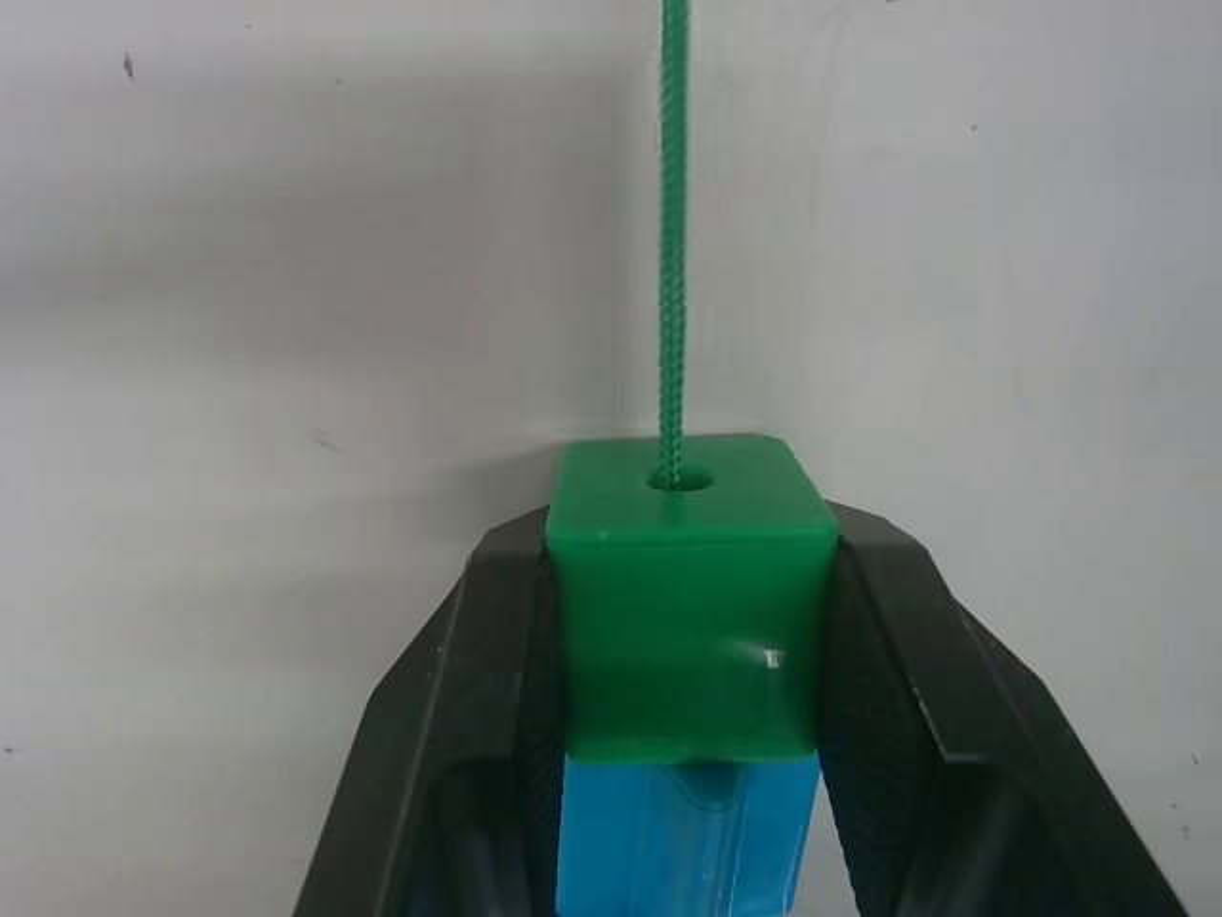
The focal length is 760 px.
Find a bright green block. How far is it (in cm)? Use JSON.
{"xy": [694, 587], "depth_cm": 7.4}
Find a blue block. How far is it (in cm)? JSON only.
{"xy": [659, 839], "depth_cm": 9.0}
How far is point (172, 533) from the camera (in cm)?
9.9
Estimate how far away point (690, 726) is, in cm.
8.0
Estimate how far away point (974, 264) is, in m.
0.089
